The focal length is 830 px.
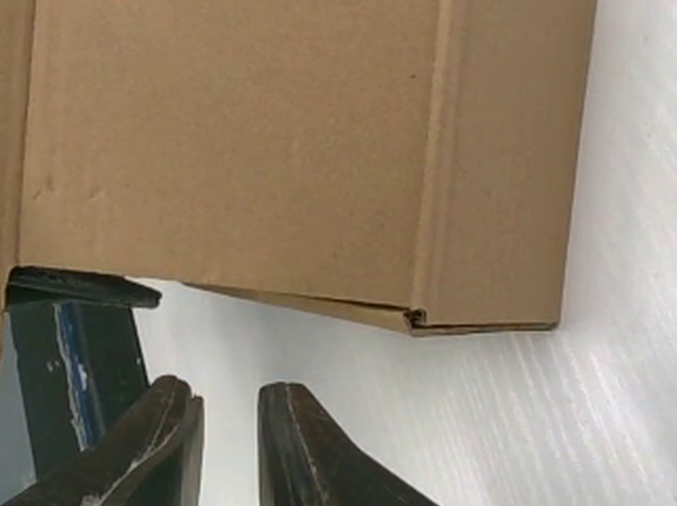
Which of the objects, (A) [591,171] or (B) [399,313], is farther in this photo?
(A) [591,171]

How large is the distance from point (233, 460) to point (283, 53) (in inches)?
6.85

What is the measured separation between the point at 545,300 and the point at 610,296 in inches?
0.56

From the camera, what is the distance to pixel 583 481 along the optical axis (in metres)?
0.20

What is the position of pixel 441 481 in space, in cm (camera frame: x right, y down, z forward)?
(2.8, 6.3, 22.8)

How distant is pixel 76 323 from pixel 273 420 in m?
0.31

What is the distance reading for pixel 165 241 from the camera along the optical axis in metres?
0.18

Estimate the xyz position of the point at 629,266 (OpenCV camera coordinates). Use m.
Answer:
(0.064, 0.003, 0.192)

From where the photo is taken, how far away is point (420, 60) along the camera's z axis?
0.574 feet

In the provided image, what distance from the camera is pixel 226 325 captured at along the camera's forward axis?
308 mm

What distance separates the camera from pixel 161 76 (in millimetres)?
179

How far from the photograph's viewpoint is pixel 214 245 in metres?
0.18

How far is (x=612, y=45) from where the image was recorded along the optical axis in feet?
0.65

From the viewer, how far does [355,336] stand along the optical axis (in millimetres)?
257

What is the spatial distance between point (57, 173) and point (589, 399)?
5.19 inches

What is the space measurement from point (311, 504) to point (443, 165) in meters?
0.10

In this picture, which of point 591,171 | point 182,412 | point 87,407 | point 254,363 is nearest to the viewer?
point 182,412

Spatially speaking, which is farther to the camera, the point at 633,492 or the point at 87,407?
the point at 87,407

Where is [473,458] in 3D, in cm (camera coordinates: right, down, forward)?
(3.5, 5.4, 22.1)

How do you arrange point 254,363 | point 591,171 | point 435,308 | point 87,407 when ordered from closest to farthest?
point 435,308
point 591,171
point 254,363
point 87,407

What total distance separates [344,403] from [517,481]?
0.214 ft

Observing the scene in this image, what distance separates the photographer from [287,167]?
0.18 meters

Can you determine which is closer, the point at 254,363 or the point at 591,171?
the point at 591,171
